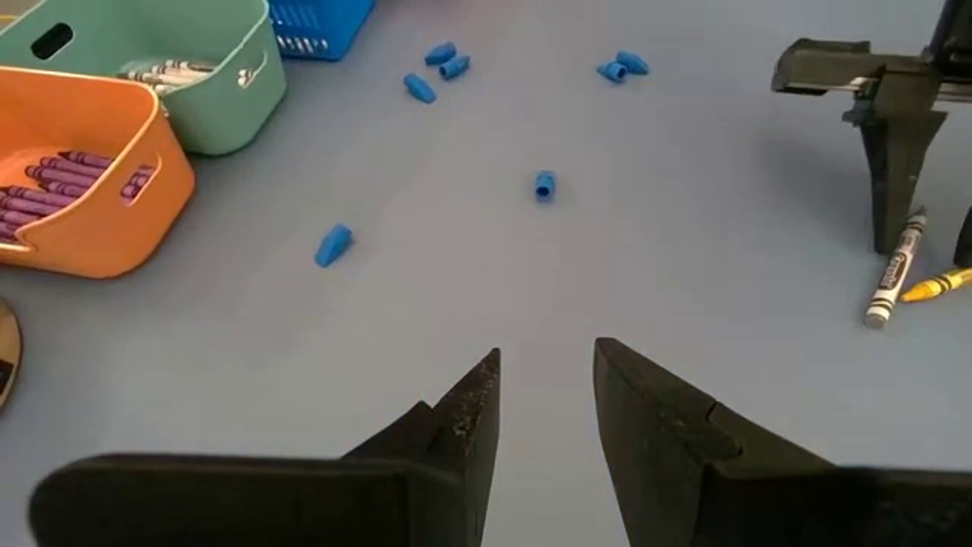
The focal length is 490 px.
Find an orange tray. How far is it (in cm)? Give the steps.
Position in the image: (131, 228)
Opposite edges: (97, 78), (97, 278)
Size in pixels = 278 - 78 = 200 px
Real size ≈ 11.3 cm
Depth = focal length × real size / size in pixels = 490 × 11.3 / 200 = 27.7 cm
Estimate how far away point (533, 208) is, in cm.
28.8
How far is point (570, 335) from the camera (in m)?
0.24
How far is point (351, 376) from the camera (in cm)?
23.6
